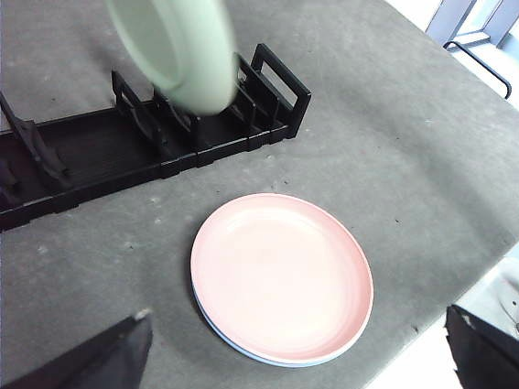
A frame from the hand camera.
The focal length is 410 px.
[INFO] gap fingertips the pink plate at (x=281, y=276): 34.2 cm.
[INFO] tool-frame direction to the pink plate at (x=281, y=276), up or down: Down.
